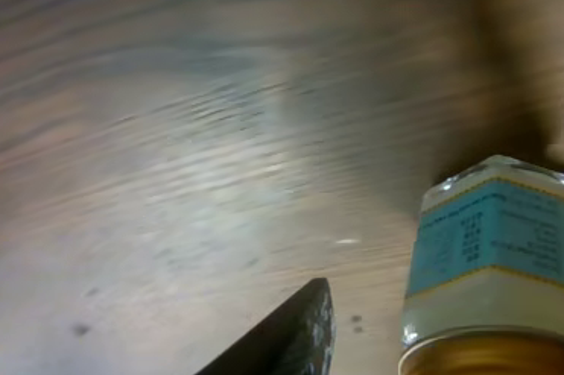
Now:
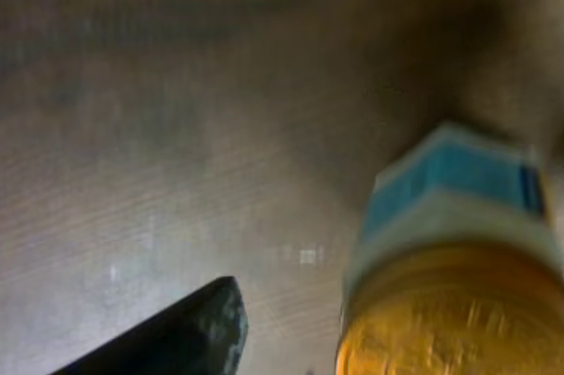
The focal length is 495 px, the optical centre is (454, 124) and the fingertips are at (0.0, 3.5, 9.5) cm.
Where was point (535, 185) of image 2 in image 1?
out of view
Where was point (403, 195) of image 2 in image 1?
[455, 247]
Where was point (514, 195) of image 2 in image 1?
out of view
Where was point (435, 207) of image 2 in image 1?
[485, 292]
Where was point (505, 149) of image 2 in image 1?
[559, 188]
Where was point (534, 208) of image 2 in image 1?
out of view
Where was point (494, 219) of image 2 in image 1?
[541, 303]
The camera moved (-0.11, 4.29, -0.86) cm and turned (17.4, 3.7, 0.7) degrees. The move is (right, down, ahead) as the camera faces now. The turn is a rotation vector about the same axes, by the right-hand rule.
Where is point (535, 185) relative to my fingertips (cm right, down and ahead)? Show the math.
Match in image 1: out of view, so can't triangulate
Estimated depth: about 10.2 cm
Right of the camera = (x - centre x) * depth / focal length = (535 - 454) * 10.2 / 495 = 1.7 cm
Down from the camera = (y - centre y) * depth / focal length = (185 - 124) * 10.2 / 495 = 1.3 cm
From the fingertips = (right, down, depth) - fingertips = (1.7, 1.3, 10.2) - (0.0, 3.5, 9.5) = (1.7, -2.2, 0.7) cm
Between the fingers? no
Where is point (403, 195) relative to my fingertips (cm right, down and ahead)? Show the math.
Match in image 1: (455, 247)
Lens distortion: small
Without the rotation = (455, 247) rotated by (-17.4, -3.7, -0.7) degrees = (423, 426)
Disparity in y = 426 - 195 = 231 px
Pixels from centre = 426 - 124 = 302 px
Depth = (focal length * move down - pixels from centre * move ahead) / disparity = (495 * 4.29 - 302 * (-0.86)) / 231 = (2123.55 - (-259.72)) / 231 = 2383.27 / 231 = 10.3 cm
Right of the camera = (x - centre x) * depth / focal length = (403 - 454) * 10.3 / 495 = -1.1 cm
Down from the camera = (y - centre y) * depth / focal length = (195 - 124) * 10.3 / 495 = 1.5 cm
From the fingertips = (right, down, depth) - fingertips = (-1.1, 1.5, 10.3) - (0.0, 3.5, 9.5) = (-1.1, -2.0, 0.8) cm
Between the fingers? no
